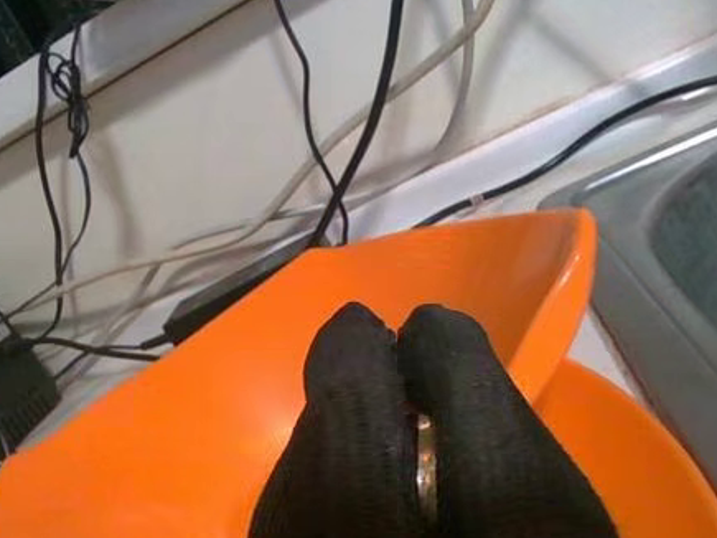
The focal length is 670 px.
Looking at the surface at 431,474 and the surface at 195,129, the one further back is the surface at 195,129.
From the lens, the surface at 210,151 is about 52.3 cm away.
Looking at the surface at 294,117 and the surface at 351,484, the camera sits closer to the surface at 351,484.
The estimated depth of the surface at 55,380 from the camera is 56.8 cm.
The camera is separated from the surface at 187,117 by 51.5 cm.
